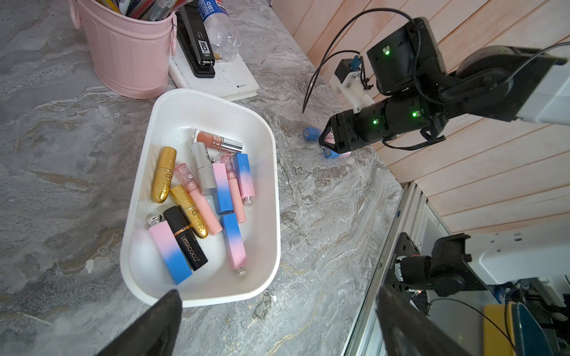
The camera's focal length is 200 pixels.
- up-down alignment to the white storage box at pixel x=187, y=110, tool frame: up by 0.05 m
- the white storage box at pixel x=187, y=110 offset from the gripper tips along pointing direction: 0.23 m
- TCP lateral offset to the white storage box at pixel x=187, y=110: left by 0.13 m
